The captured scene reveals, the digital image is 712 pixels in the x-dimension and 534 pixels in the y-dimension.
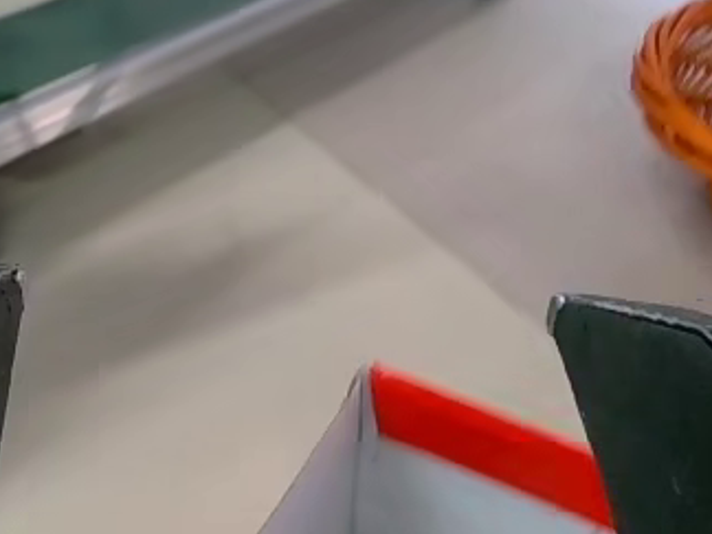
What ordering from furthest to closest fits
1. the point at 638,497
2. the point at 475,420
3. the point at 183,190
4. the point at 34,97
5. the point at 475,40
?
the point at 475,40
the point at 183,190
the point at 34,97
the point at 475,420
the point at 638,497

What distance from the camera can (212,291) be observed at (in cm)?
38.4

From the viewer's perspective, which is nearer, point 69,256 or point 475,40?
point 69,256

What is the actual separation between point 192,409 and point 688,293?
219mm

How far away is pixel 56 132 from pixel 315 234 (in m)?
0.132

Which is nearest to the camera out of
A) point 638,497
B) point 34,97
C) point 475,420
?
point 638,497

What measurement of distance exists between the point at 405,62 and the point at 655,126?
0.649ft

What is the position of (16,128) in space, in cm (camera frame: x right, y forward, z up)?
(-13.4, 33.0, 5.5)

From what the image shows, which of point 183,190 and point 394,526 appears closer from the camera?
point 394,526

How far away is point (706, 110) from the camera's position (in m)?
0.456

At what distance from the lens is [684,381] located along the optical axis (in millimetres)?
85

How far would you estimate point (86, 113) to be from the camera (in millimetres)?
357

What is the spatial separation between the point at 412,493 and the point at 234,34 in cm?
24.2

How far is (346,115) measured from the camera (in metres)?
0.506

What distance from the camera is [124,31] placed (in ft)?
1.263

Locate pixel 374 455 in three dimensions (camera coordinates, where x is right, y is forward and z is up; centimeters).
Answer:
(0.5, 25.3, -5.4)

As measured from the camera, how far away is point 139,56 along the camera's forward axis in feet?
1.219

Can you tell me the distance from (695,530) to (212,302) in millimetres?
309

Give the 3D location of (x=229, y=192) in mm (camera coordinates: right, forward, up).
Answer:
(-65, 440, 38)

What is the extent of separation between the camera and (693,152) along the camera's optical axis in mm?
375

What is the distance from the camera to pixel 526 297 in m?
0.390

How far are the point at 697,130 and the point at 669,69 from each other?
0.231ft

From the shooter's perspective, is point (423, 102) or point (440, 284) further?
point (423, 102)
